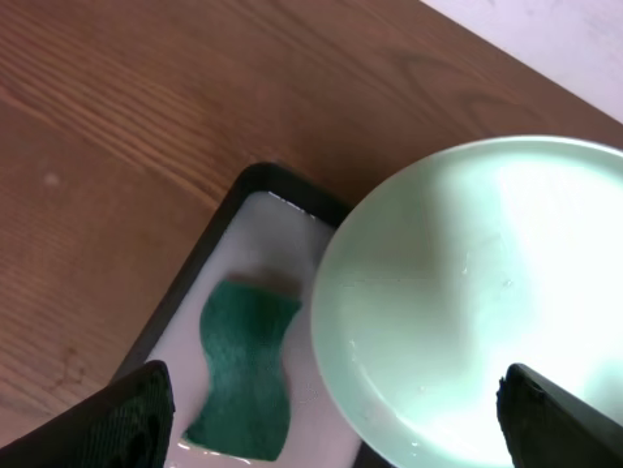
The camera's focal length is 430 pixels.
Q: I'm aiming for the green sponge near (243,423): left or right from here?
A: Left
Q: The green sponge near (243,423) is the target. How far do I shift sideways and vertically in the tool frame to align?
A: Left: 62 millimetres, down: 165 millimetres
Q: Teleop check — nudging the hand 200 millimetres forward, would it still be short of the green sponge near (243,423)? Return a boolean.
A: False
